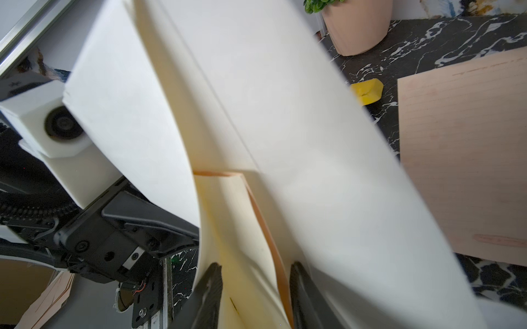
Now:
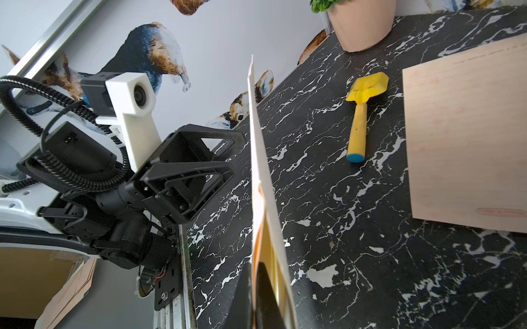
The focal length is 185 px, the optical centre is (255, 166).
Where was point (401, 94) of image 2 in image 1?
[396, 103]
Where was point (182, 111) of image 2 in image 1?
hidden
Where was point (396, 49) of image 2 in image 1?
[392, 54]
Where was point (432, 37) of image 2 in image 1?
[428, 44]
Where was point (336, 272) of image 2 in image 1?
hidden
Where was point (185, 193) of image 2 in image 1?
moved
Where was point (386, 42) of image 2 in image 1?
[382, 47]
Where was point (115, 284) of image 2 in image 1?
[94, 295]
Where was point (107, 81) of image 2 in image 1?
moved
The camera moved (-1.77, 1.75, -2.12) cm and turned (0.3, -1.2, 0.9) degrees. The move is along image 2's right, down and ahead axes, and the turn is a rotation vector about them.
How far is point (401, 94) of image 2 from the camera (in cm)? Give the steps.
Match in image 1: (396, 103)
Lens distortion: small
Without the rotation = (396, 103) rotated by (-0.3, 1.2, -0.9) degrees = (401, 101)
Parallax in y = 101 - 94 = 7 px, too small to triangulate
Estimated depth ≈ 32.3 cm
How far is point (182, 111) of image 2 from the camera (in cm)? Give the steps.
Match in image 1: hidden, so can't triangulate
Estimated depth ≈ 59.3 cm
